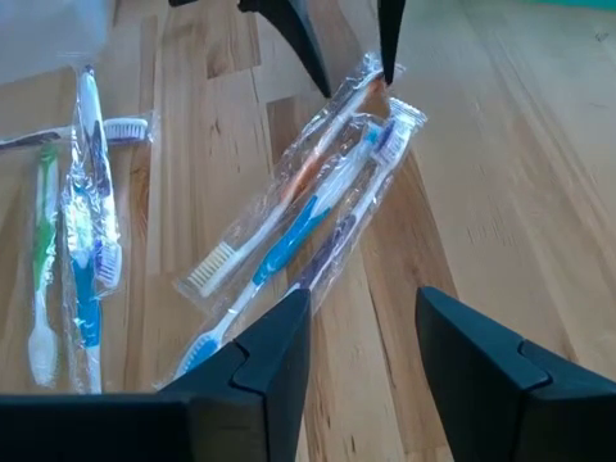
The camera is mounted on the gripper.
Let me know the depth of the blue-and-white toothbrush located at (331, 190).
=> ~0.247 meters
The blue-and-white toothbrush located at (331, 190) sits on which side of the fingers, left or right?
=> Left
